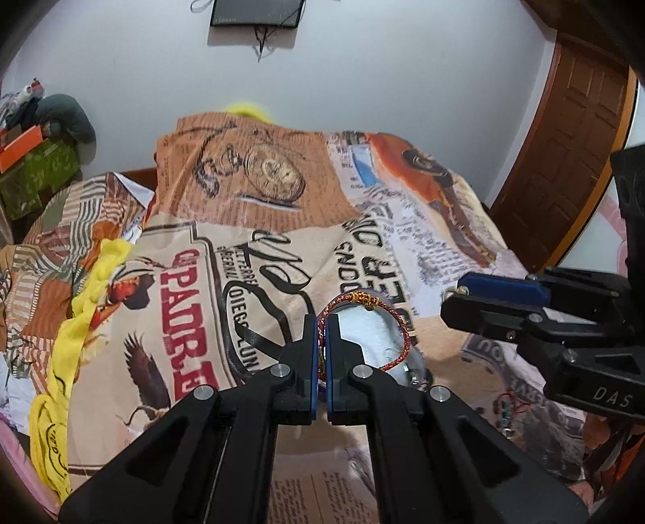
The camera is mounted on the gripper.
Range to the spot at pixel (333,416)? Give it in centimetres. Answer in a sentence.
That's 6.7 centimetres.
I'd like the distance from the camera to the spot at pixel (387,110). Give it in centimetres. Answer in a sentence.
The depth is 119.8 centimetres.
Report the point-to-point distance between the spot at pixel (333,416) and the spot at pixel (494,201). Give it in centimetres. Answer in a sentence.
The distance is about 238.3 centimetres.
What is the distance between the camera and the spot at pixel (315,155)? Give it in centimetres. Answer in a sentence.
It's roughly 58.4 centimetres from the lens.
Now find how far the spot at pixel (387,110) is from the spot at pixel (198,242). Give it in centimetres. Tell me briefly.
About 132.0 centimetres.
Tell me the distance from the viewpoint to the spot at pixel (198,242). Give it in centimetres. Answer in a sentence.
It's about 33.4 centimetres away.
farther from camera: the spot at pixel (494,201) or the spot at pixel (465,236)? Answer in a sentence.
The spot at pixel (494,201) is more distant.
